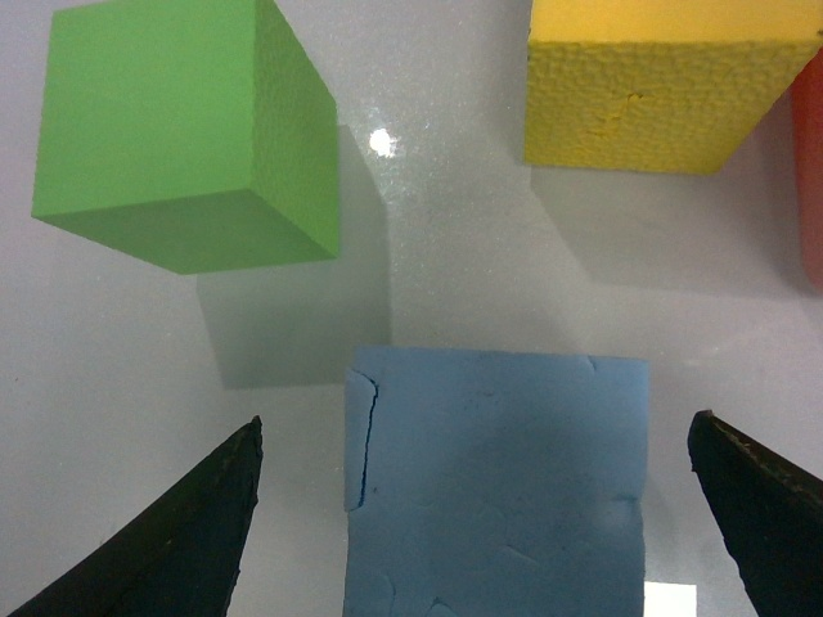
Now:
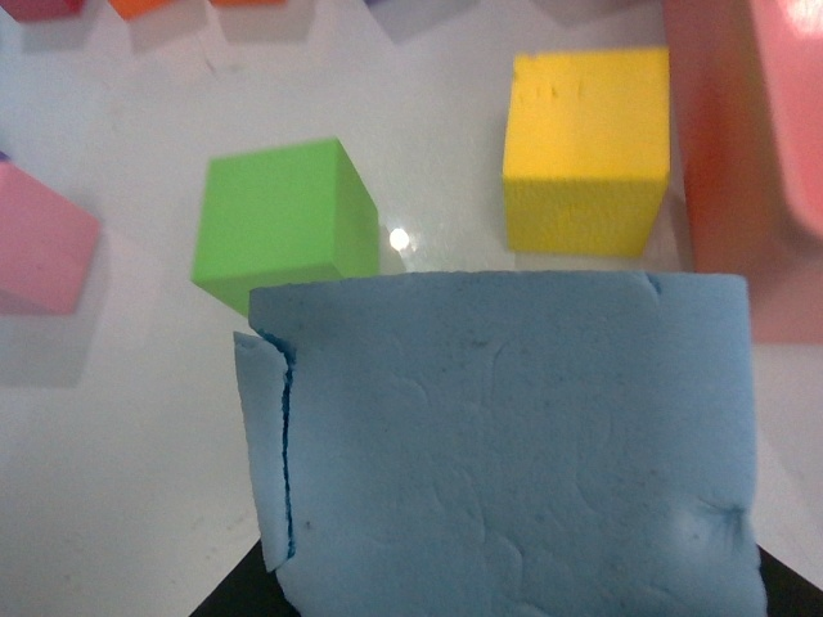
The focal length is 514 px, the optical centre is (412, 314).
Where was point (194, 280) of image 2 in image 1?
[37, 215]
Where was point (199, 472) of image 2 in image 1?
[106, 465]
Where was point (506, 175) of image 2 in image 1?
[535, 37]
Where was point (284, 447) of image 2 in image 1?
moved
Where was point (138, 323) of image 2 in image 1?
[15, 262]
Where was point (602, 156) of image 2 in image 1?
[704, 1]
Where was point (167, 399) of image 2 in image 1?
[60, 367]
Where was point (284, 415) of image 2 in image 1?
moved
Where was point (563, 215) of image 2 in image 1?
[618, 109]
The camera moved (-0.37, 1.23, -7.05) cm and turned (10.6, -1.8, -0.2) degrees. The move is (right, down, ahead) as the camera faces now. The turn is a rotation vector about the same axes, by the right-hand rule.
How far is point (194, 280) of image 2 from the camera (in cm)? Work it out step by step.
Match in image 1: (37, 215)
Lens distortion: small
With the camera's turn undone = (37, 215) rotated by (-10.6, 1.8, 0.2) degrees = (68, 311)
Shift in x = 68 − 194 = -126 px
Pixels from centre = 68 − 412 = -344 px
Depth = (focal length × move right − pixels from centre × move ahead) ÷ shift = (514 × (-0.37) − (-344) × (-7.05)) ÷ (-126) = (-190.18 − 2425.2) ÷ (-126) = -2615.38 ÷ (-126) = 20.8 cm
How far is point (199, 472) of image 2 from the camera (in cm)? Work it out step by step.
Match in image 1: (106, 465)
Lens distortion: small
With the camera's turn undone = (106, 465) rotated by (-10.6, 1.8, 0.2) degrees = (105, 570)
Shift in y = 570 − 472 = 98 px
Pixels from centre = 570 − 314 = 256 px
Depth = (focal length × move down − pixels from centre × move ahead) ÷ shift = (514 × 1.23 − 256 × (-7.05)) ÷ 98 = (632.22 − (-1804.8)) ÷ 98 = 2437.02 ÷ 98 = 24.9 cm
